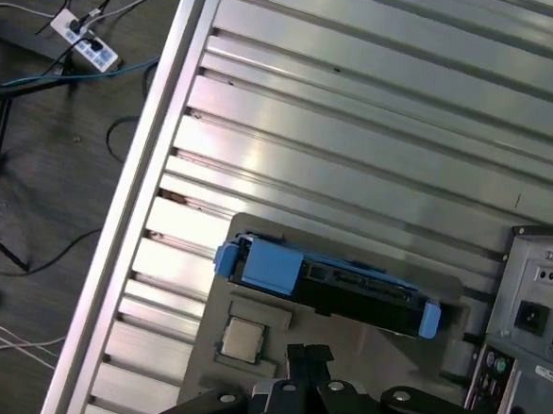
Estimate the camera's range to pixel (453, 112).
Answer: 13.8 in
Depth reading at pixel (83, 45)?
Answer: 47.0 in
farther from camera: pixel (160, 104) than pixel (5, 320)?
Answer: no
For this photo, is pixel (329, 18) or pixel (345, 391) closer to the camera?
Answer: pixel (345, 391)
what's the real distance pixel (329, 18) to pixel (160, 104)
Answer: 7.0 in
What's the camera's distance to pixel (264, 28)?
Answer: 14.1 in
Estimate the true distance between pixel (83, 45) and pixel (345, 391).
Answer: 54.1 in
